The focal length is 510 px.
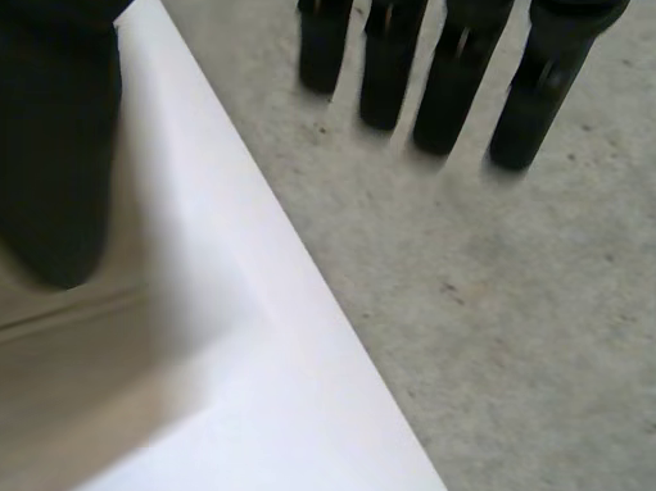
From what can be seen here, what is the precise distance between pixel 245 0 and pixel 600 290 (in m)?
0.448

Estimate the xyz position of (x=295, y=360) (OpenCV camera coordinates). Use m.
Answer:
(-0.023, 0.083, 0.363)

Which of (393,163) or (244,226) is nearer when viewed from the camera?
(244,226)

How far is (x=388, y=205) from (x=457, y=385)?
0.197 metres

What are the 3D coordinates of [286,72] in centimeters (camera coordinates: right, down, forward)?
(-4.2, -17.6, 51.8)

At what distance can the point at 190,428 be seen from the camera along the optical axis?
22.5 cm

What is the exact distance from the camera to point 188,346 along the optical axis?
25.7 centimetres

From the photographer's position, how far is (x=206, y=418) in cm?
23.9

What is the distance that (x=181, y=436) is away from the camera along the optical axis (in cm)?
21.7

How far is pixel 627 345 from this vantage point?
1.568 ft

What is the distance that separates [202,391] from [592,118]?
41.1 centimetres

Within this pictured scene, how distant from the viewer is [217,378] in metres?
0.265

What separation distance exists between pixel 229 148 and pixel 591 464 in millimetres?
470

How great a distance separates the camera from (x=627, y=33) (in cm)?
44.6

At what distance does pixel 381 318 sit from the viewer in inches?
20.77

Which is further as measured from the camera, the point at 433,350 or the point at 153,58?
the point at 433,350

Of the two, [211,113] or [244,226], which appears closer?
[244,226]

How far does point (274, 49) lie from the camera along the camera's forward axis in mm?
517

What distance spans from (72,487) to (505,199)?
16.90 inches

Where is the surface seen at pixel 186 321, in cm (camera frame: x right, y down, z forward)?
(-7.6, 4.1, 26.7)

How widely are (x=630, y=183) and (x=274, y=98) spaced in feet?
1.135
